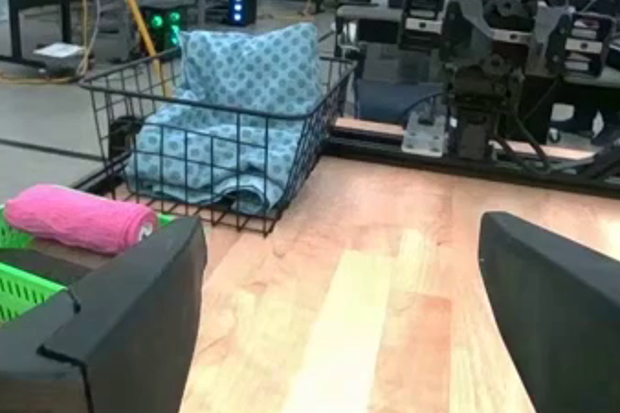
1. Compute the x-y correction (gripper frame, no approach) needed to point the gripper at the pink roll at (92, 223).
Shift 15.6 cm left and 15.6 cm down.
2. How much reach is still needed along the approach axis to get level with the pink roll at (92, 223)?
28.6 cm in the pointing direction.
